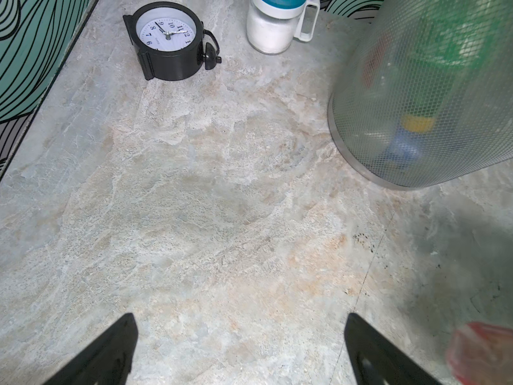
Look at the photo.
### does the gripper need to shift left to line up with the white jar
nope

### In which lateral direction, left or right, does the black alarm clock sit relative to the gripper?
left

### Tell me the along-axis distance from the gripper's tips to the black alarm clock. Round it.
approx. 34 cm

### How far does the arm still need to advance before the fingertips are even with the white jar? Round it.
approx. 34 cm

